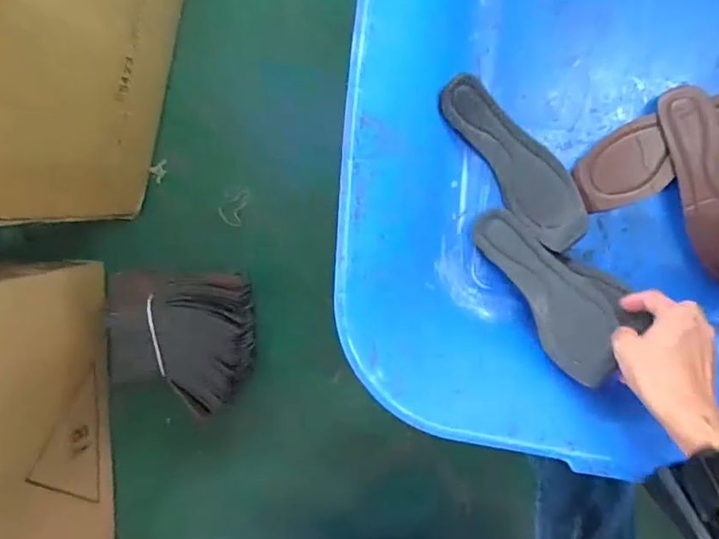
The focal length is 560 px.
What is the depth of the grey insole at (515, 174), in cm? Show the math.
Opposite edges: (441, 91), (582, 235)
True span ≈ 21.4 cm
Span in pixels = sqrt((582 - 441)^2 + (235 - 91)^2) = 202 px
Distance from the camera = focal length * true span / span in pixels = 560 * 21.4 / 202 = 59.3 cm
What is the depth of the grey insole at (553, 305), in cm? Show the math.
Opposite edges: (474, 224), (616, 366)
True span ≈ 20.3 cm
Span in pixels = sqrt((616 - 474)^2 + (366 - 224)^2) = 201 px
Distance from the camera = focal length * true span / span in pixels = 560 * 20.3 / 201 = 56.6 cm
